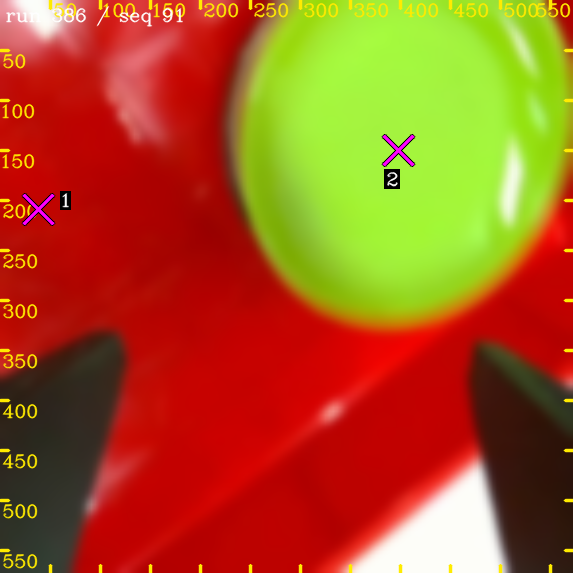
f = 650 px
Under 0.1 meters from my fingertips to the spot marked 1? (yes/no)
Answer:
no
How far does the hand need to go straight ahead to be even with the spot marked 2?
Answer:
approximately 0.120 meters
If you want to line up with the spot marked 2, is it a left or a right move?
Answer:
right
